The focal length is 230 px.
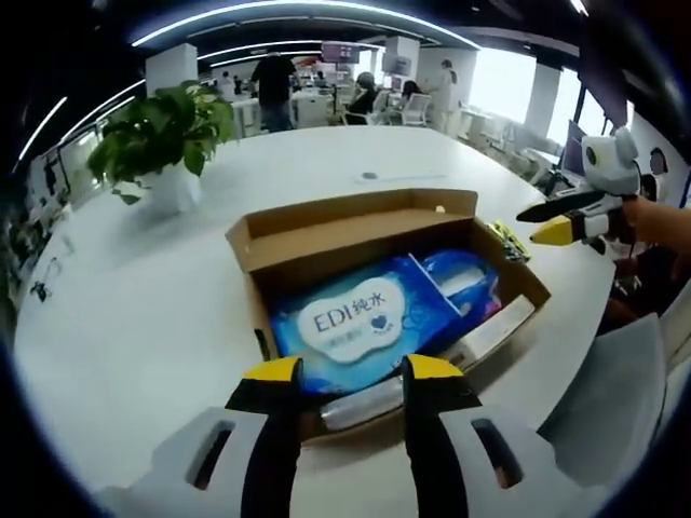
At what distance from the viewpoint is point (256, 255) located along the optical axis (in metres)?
0.23

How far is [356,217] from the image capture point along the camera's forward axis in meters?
0.38

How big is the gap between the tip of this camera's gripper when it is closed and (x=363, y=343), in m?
0.09

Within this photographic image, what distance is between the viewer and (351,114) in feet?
7.49

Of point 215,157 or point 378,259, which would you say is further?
point 215,157

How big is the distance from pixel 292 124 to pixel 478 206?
9.146 ft

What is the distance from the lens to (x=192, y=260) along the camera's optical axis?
31.2 cm

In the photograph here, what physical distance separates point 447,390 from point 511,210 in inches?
23.28

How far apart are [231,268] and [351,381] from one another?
9.34 inches

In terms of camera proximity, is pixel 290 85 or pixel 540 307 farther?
pixel 290 85

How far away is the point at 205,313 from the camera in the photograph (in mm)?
248

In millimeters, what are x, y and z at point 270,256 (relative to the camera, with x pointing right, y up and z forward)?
(-86, 1, 225)

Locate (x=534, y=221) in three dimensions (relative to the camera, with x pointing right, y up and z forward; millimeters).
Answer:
(230, 45, 220)

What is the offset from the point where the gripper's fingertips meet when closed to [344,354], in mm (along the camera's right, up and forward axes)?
(-6, -40, 74)

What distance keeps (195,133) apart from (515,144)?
4.83 meters

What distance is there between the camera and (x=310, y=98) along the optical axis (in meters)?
2.42

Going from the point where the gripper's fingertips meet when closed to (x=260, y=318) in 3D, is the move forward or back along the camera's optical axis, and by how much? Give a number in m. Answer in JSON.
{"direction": "forward", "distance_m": 0.045}

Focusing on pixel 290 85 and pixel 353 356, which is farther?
pixel 290 85

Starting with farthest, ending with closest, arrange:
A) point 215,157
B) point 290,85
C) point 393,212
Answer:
point 290,85
point 215,157
point 393,212

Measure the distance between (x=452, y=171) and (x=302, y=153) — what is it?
1.554 ft

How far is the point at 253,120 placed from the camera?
264.1 centimetres

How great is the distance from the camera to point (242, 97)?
3714 mm

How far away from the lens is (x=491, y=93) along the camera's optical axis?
3329 millimetres

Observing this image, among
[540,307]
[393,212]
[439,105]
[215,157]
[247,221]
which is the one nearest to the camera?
[540,307]

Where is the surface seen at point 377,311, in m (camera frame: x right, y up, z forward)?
(0.024, -0.054, 0.222)

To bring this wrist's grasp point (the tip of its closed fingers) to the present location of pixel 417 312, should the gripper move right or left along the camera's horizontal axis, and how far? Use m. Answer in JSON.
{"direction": "right", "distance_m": 0.067}

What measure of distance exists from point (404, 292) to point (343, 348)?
0.09 metres
